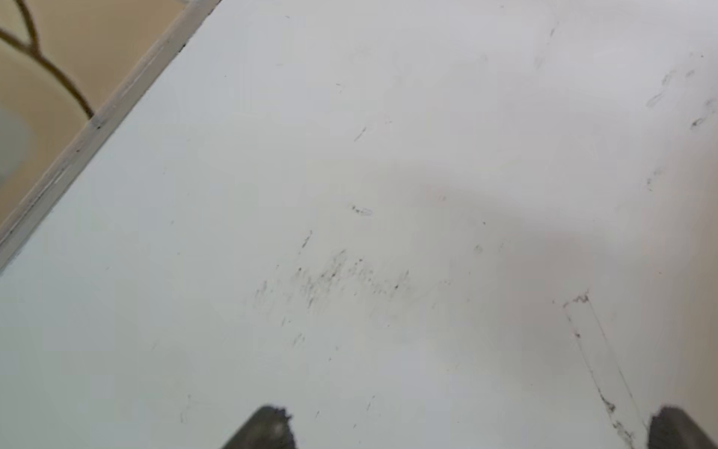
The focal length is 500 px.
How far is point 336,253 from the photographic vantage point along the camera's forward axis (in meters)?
0.266

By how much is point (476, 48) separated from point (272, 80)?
127 mm

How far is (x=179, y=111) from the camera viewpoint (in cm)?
33.2

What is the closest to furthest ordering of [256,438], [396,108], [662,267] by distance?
1. [256,438]
2. [662,267]
3. [396,108]

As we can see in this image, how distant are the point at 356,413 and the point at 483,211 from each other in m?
0.103

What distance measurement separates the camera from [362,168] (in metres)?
0.279

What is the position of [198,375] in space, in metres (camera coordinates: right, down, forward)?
(-0.069, 0.063, 0.266)

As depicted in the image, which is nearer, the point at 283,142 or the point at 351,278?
the point at 351,278

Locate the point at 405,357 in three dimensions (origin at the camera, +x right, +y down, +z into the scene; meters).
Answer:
(0.024, 0.055, 0.237)

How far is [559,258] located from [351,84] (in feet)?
0.510

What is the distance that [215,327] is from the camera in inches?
10.72

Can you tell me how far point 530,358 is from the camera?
0.718ft

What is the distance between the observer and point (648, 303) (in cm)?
20.9

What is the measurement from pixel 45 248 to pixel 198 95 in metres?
0.110

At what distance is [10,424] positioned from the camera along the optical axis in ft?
0.943

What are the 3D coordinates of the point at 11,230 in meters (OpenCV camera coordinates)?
(-0.219, -0.002, 0.391)

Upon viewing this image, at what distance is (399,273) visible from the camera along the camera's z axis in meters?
0.251

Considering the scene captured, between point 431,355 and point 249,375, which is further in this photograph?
point 249,375

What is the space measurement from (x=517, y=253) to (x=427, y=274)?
0.045 m

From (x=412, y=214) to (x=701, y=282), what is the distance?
0.463ft

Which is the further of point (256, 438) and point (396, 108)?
point (396, 108)

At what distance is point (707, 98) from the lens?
23.0cm

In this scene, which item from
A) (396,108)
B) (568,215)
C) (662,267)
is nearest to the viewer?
(662,267)
